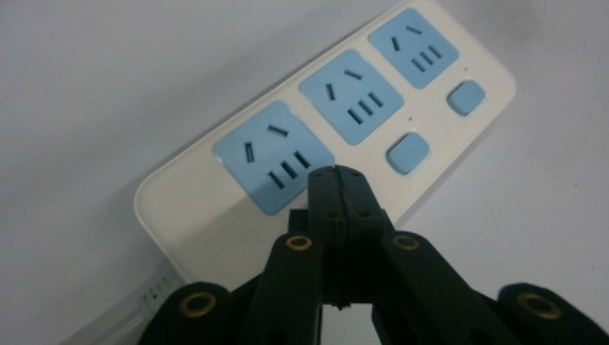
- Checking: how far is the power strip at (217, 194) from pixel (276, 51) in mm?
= 93
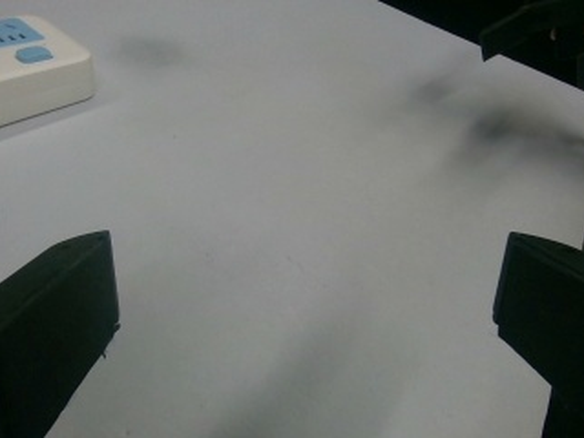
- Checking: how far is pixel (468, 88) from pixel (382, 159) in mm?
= 198
